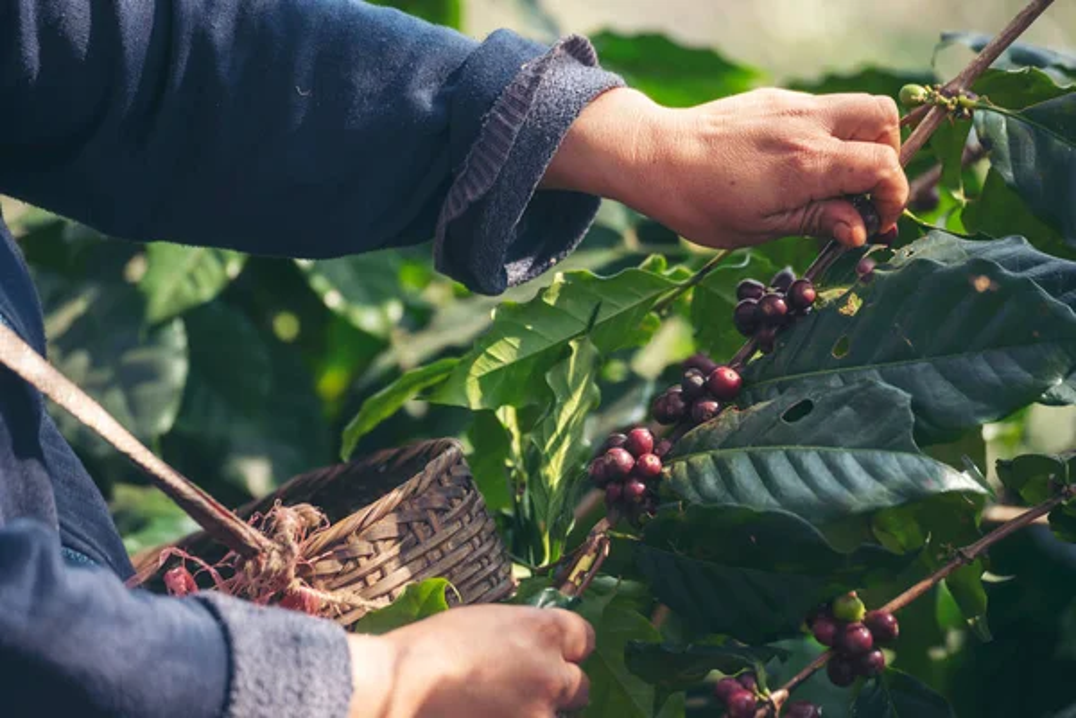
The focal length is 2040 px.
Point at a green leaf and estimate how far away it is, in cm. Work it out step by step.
Pixel: (815, 455)
Opposite edges: (668, 462), (969, 476)
Apparent span = √((969 − 668)² + (476 − 462)²) = 301 px
Actual span ≈ 13.4 cm
Depth = focal length × actual span / apparent span = 2040 × 13.4 / 301 = 90.8 cm
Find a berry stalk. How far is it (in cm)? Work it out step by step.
Pixel: (929, 582)
Opposite edges: (757, 715), (1073, 485)
Apparent span = √((1073 − 757)² + (715 − 485)²) = 391 px
Actual span ≈ 18.0 cm
Depth = focal length × actual span / apparent span = 2040 × 18.0 / 391 = 93.9 cm
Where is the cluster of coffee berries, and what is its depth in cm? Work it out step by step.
Pixel: (854, 638)
Opposite edges: (840, 596), (867, 677)
Apparent span = √((867 − 840)² + (677 − 596)²) = 85 px
Actual span ≈ 3.8 cm
Depth = focal length × actual span / apparent span = 2040 × 3.8 / 85 = 91.2 cm
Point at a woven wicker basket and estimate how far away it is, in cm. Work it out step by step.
Pixel: (381, 530)
Opposite edges: (137, 559), (492, 523)
Apparent span = √((492 − 137)² + (559 − 523)²) = 357 px
Actual span ≈ 16.6 cm
Depth = focal length × actual span / apparent span = 2040 × 16.6 / 357 = 94.9 cm
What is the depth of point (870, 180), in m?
0.985
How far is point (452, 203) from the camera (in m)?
1.040
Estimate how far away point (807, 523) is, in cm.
87.4
